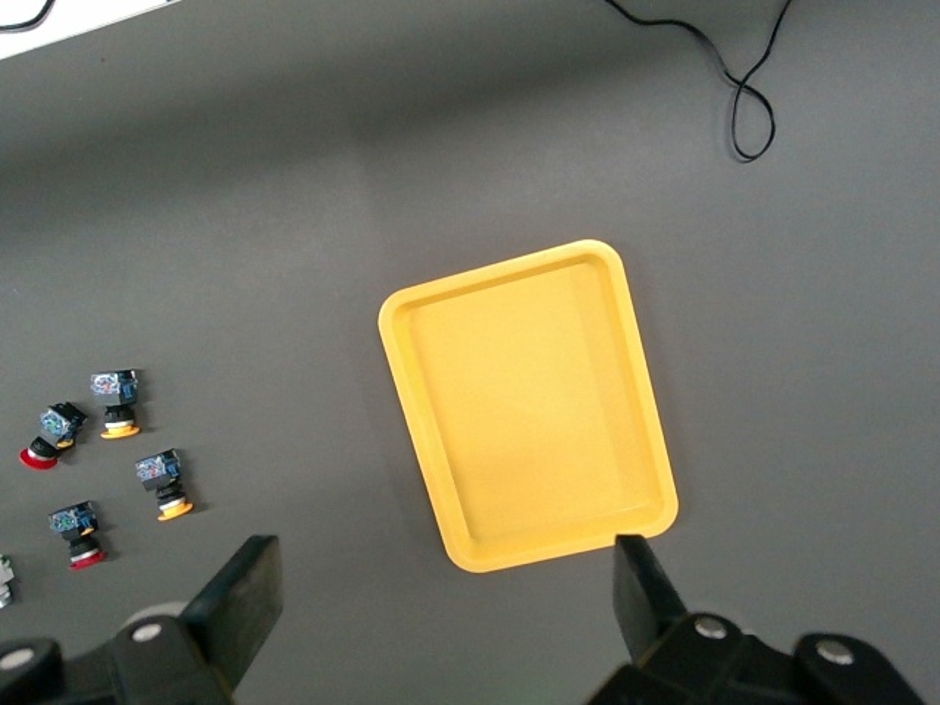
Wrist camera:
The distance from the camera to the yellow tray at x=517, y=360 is 0.637 m.
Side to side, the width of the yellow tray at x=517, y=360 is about 0.265 m.
